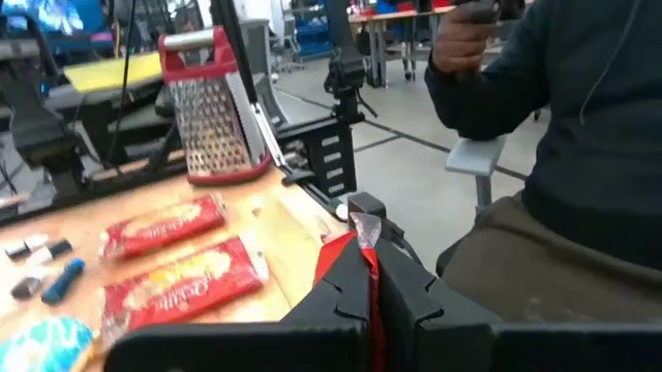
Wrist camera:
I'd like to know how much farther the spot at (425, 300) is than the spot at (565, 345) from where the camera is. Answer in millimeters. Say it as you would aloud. thirty millimetres
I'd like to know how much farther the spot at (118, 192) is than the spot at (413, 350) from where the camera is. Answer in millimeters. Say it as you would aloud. five hundred seventy-nine millimetres
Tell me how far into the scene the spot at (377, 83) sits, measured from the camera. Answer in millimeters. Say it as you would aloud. four thousand nine hundred fifty-four millimetres
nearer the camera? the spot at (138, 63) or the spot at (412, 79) the spot at (138, 63)
